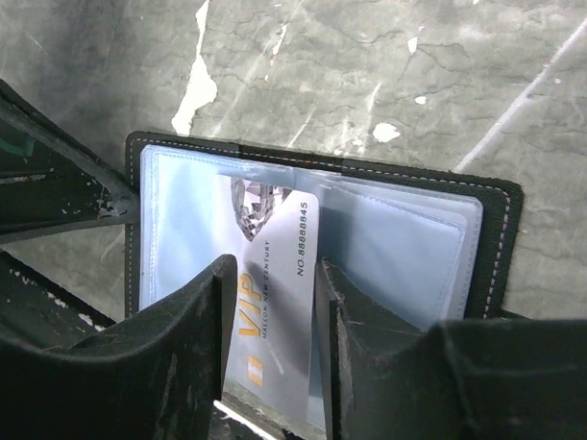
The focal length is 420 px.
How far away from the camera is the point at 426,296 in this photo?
138 millimetres

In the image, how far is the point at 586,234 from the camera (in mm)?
122

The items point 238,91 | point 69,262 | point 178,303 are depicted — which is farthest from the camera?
point 69,262

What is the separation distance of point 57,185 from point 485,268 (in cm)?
16.5

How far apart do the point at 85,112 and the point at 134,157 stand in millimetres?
39

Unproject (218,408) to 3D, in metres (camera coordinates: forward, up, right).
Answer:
(0.200, -0.091, -0.036)

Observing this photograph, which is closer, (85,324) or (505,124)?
(505,124)

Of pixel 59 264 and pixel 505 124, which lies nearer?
pixel 505 124

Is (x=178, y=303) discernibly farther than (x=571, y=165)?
No

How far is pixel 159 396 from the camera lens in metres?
0.07

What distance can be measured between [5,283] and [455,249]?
0.27 meters

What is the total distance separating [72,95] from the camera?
20.6 cm

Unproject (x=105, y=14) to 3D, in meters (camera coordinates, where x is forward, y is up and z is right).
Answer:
(0.187, 0.094, -0.086)

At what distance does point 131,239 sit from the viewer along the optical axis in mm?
197

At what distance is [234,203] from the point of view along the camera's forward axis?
0.16 metres

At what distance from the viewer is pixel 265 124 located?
162 millimetres

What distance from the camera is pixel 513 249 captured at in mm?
132

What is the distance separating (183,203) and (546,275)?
135mm

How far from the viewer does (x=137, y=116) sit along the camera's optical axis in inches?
7.45

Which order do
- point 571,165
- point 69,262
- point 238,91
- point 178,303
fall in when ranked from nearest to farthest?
point 178,303 → point 571,165 → point 238,91 → point 69,262

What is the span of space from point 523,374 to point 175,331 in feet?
0.21

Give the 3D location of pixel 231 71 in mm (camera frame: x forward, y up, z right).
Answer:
(164, 59, -25)
